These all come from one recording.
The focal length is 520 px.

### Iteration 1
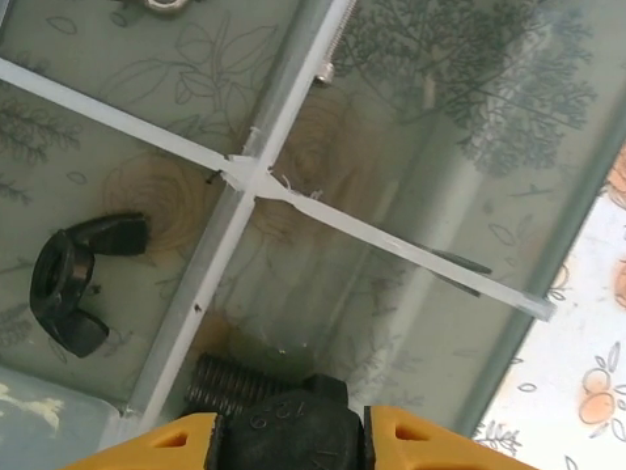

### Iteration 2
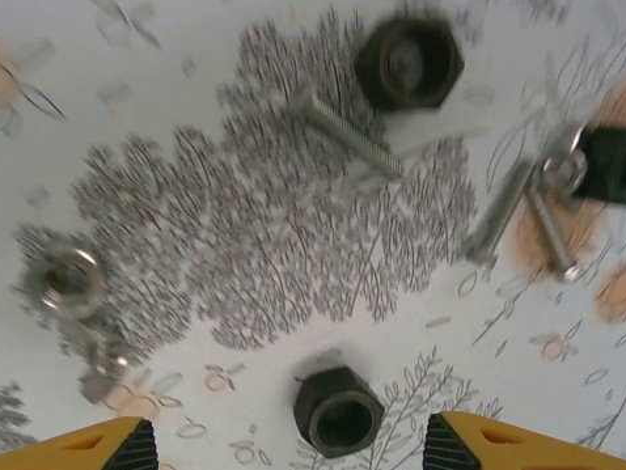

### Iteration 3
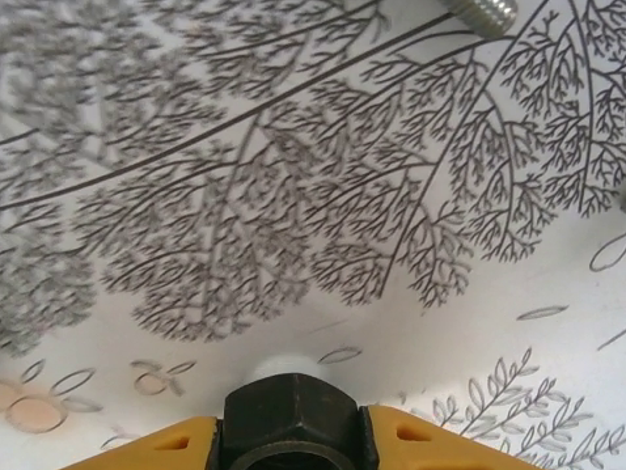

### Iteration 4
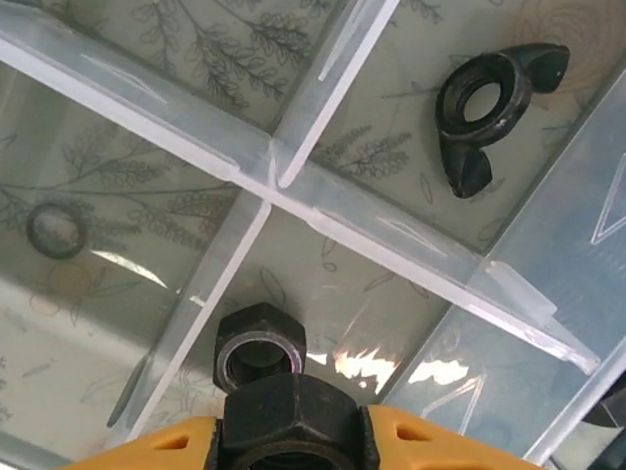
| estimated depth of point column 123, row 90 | 7.8 cm. |
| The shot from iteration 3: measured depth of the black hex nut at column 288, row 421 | 8.3 cm. |
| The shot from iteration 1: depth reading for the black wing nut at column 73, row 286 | 11.4 cm. |
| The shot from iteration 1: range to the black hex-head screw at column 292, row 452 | 8.1 cm. |
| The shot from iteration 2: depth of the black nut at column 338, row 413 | 16.0 cm. |
